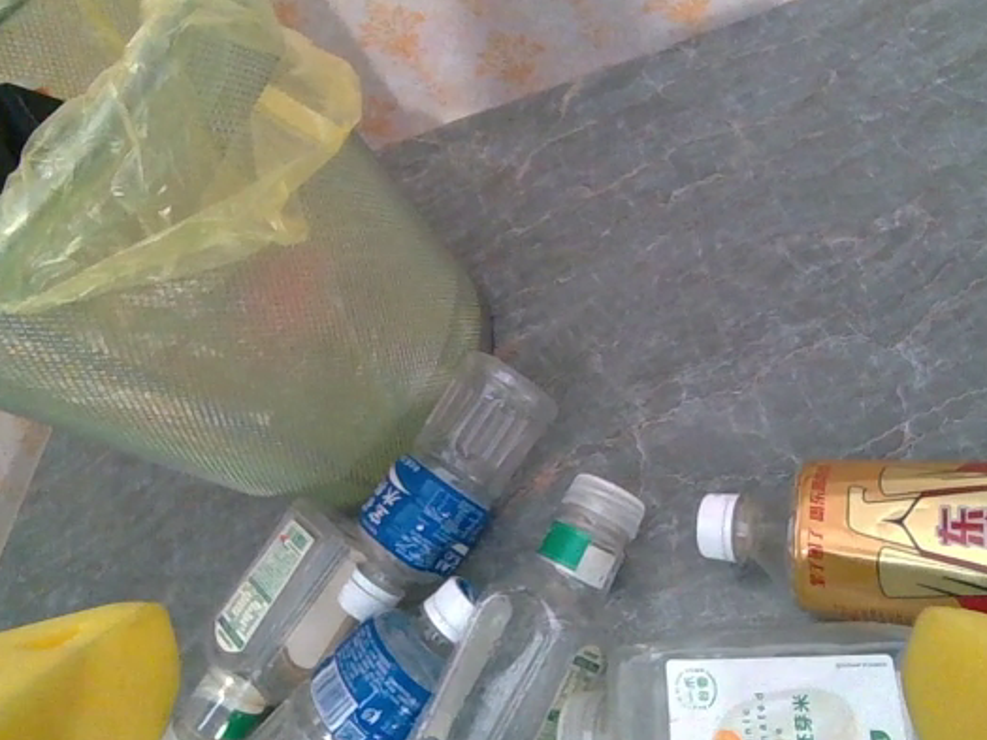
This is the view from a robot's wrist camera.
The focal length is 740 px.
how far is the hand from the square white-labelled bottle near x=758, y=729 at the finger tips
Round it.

It's 9 in.

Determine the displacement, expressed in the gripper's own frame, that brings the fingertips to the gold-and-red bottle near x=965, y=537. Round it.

Go 6 in to the right, 4 in down and 6 in forward.

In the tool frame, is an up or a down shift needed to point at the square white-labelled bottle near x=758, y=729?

You'd move down.

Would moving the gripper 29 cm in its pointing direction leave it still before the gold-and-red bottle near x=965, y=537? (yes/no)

no

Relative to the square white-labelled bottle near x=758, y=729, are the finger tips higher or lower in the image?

The finger tips are higher in the image.

